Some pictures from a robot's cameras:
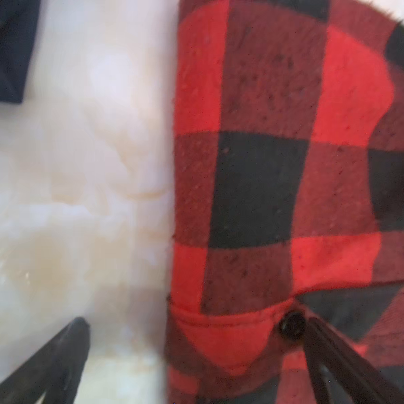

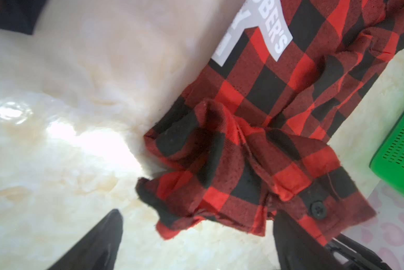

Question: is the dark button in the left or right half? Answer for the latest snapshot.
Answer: Right.

